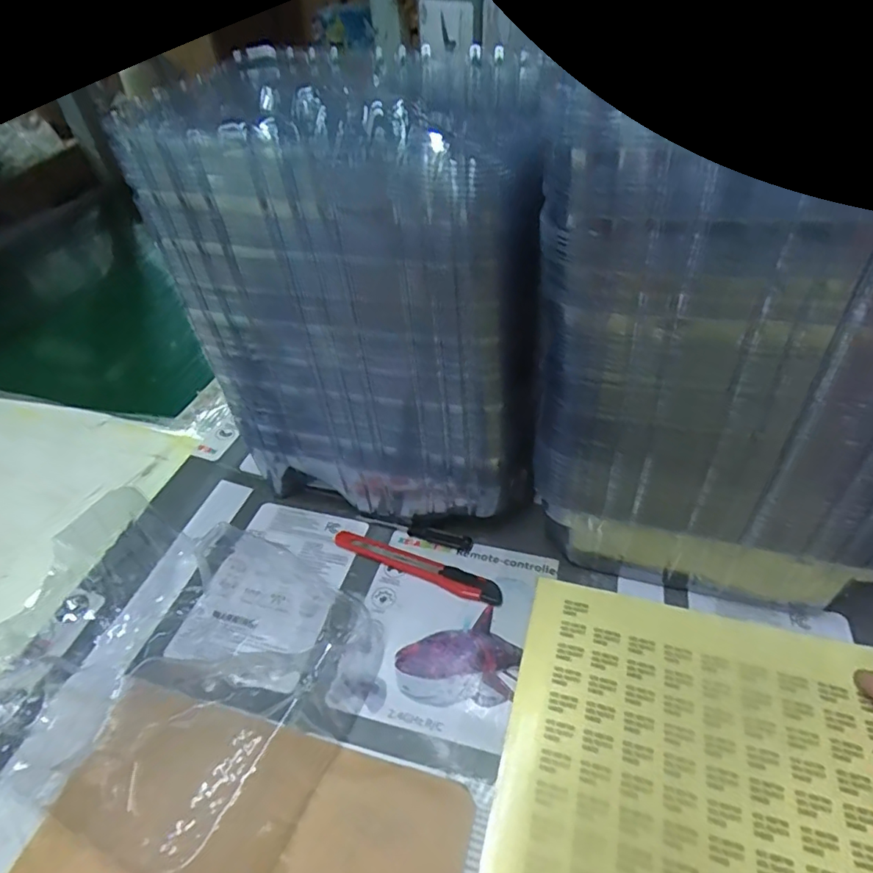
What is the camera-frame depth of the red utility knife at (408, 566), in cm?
37.1
